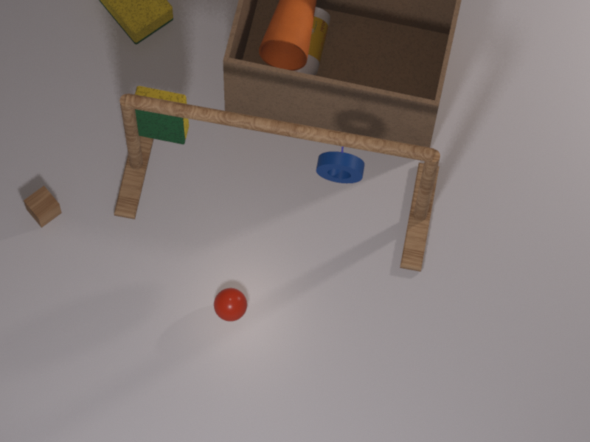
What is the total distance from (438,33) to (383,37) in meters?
0.081

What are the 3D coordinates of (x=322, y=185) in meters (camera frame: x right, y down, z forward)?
(0.039, -0.051, 2.770)

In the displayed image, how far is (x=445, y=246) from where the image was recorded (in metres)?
2.741

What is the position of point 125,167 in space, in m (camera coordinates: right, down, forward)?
(-0.242, -0.076, 2.763)

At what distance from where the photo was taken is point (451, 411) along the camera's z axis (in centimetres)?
265.5

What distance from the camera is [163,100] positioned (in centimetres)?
255.4

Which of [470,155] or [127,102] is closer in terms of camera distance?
[127,102]

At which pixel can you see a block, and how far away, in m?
(42,206), 2.713 m

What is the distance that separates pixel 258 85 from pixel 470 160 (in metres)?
0.330

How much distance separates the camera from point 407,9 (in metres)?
2.813

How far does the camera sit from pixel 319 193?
276.6 cm

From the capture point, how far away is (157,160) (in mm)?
2779

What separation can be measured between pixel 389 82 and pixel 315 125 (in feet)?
0.435

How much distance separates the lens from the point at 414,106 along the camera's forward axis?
265.0cm

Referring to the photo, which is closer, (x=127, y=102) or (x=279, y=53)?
(x=127, y=102)

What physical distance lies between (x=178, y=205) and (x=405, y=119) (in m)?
0.346

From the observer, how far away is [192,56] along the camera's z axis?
9.314 ft
